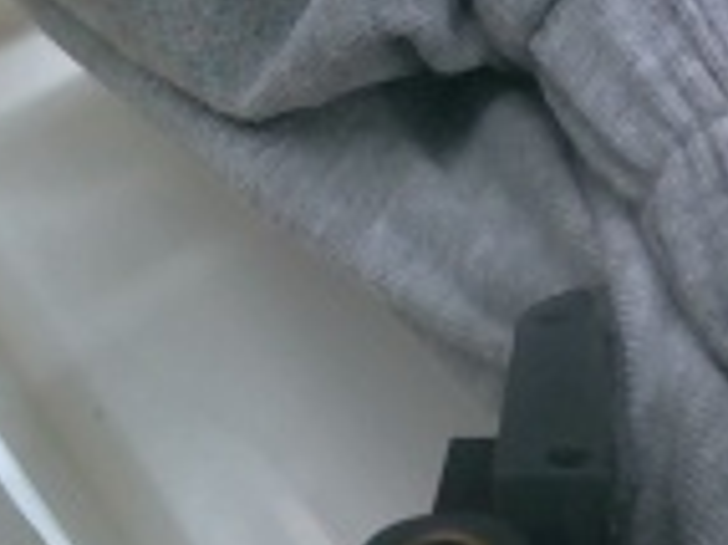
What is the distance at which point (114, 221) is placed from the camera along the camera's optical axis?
217 millimetres

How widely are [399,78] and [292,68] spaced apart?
1.7 cm

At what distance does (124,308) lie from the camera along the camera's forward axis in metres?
0.21

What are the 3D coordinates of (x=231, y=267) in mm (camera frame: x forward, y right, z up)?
(213, -23, 1)

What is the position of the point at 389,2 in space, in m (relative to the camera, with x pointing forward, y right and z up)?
(0.101, 0.003, 0.024)

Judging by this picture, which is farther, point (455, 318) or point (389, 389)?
point (389, 389)

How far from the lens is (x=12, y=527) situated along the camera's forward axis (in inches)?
4.23

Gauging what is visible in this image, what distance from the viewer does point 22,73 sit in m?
0.23

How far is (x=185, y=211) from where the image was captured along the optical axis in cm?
21.8

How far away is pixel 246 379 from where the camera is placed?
0.20m

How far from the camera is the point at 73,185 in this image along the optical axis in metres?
0.22

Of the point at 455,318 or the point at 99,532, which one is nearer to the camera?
the point at 455,318

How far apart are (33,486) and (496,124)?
114 mm

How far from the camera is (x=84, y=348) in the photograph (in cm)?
20.5

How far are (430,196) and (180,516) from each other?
9.5 cm

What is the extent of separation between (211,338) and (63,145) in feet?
0.16

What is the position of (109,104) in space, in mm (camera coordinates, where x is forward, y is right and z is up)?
(229, -47, 32)

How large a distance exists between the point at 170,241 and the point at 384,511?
0.212 ft

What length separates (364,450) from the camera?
0.644 ft

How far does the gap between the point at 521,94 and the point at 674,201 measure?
26mm
